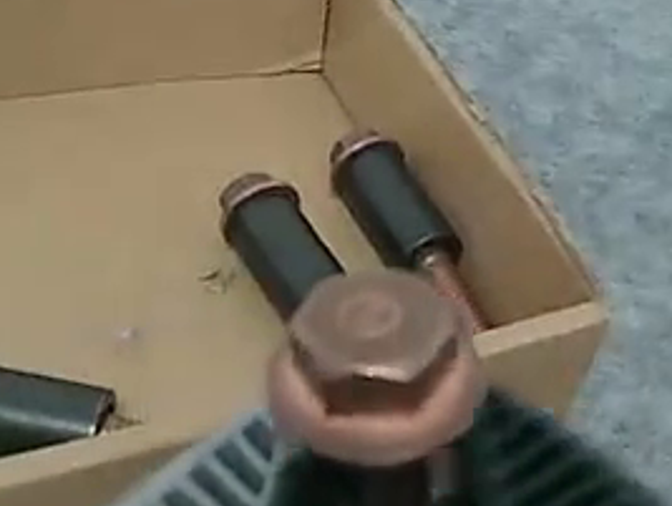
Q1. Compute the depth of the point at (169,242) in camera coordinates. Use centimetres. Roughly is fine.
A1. around 29 centimetres

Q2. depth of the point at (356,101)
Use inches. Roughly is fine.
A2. around 13 inches

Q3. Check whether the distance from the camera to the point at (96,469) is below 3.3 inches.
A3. no

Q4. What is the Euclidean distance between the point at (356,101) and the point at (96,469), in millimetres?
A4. around 164 millimetres

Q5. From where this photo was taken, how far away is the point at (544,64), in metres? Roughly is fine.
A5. around 0.37 metres

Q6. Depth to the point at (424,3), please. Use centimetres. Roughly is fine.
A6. around 39 centimetres

